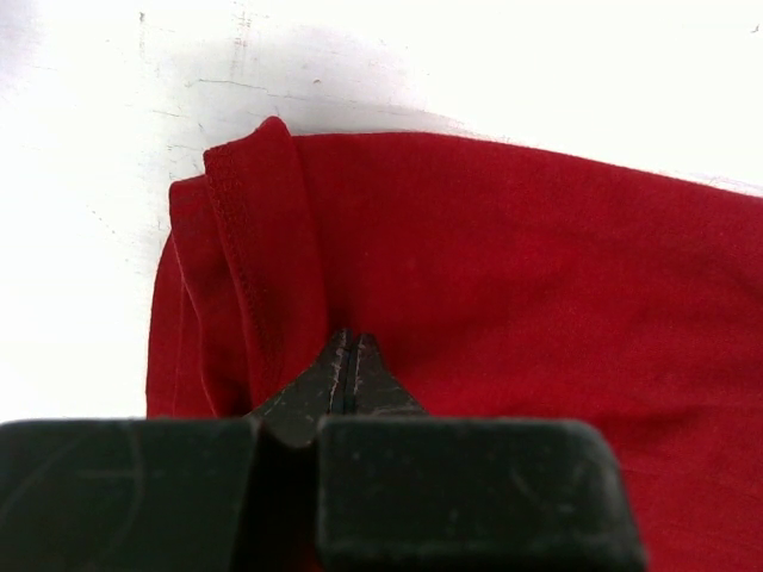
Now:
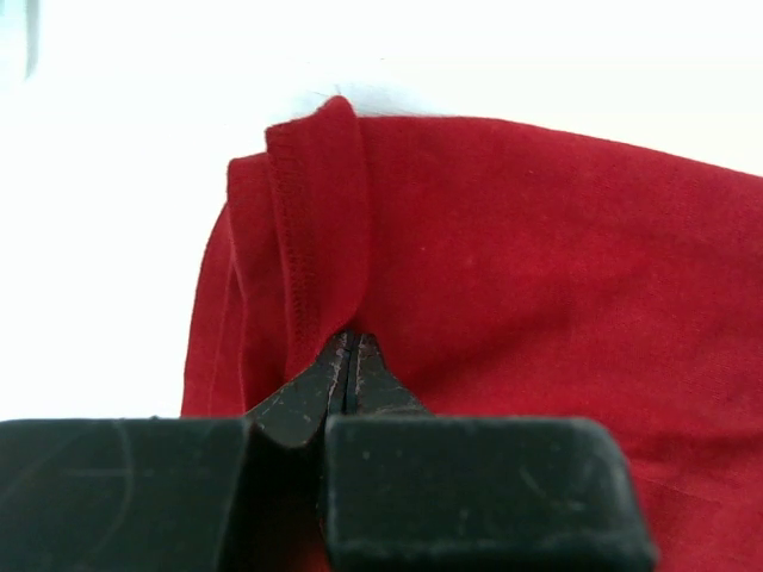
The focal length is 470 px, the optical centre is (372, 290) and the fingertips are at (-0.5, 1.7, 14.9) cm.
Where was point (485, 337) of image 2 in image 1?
[431, 335]
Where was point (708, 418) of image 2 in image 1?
[640, 398]
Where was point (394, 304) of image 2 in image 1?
[342, 308]
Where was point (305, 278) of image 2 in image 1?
[259, 294]
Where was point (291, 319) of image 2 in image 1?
[251, 335]
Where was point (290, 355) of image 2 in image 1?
[254, 369]
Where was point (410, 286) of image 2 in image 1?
[352, 294]
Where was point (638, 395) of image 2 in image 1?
[576, 381]
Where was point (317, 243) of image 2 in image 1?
[265, 259]
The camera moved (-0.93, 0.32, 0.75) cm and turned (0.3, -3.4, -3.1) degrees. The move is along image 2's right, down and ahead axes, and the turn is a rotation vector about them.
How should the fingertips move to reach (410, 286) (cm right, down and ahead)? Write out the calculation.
In image 1: (352, 294)
Lens distortion: small
Without the rotation = (352, 294) rotated by (-0.3, 3.4, 3.1) degrees = (380, 296)
Disparity in x = 380 - 410 = -30 px
Pixels from centre = 380 - 372 = 8 px
Depth = (focal length * move right - pixels from centre * move ahead) / disparity = (470 * (-0.93) - 8 * 0.75) / (-30) = (-437.1 - 6) / (-30) = -443.1 / (-30) = 14.8 cm
Right of the camera = (x - centre x) * depth / focal length = (410 - 372) * 14.8 / 470 = 1.2 cm
Down from the camera = (y - centre y) * depth / focal length = (286 - 290) * 14.8 / 470 = -0.1 cm
Offset = (right, down, depth) - fingertips = (1.2, -0.1, 14.8) - (-0.5, 1.7, 14.9) = (1.7, -1.8, -0.1) cm
Is that point where the fingertips would close? maybe
